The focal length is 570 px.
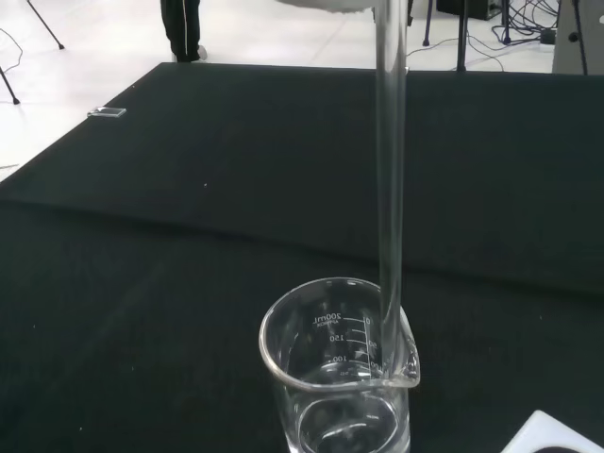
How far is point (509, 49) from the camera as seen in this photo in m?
2.456

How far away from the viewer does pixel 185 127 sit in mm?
651

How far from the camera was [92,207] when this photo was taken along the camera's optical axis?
1.787 ft

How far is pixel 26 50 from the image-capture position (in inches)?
127.73

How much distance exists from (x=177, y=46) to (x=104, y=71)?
560 mm

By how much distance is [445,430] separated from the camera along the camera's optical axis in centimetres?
32.2

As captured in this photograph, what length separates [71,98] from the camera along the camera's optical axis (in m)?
2.655

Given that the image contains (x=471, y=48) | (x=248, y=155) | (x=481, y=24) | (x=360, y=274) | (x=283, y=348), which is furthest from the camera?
(x=481, y=24)

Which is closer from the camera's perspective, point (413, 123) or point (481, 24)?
point (413, 123)

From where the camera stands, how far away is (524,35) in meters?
2.548

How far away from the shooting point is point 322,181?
53.1 cm

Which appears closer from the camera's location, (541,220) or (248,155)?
(541,220)

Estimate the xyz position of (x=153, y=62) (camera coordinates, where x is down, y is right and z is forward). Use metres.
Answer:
(-0.817, -0.748, 2.869)

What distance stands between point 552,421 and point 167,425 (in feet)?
0.722

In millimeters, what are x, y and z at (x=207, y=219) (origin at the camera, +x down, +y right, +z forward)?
(-7, -86, 507)

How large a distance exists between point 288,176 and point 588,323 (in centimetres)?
28.5

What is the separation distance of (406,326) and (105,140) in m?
0.501

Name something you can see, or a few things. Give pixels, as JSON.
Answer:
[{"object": "glass rod", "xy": [391, 161]}, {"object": "clear glass beaker", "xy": [340, 369]}]
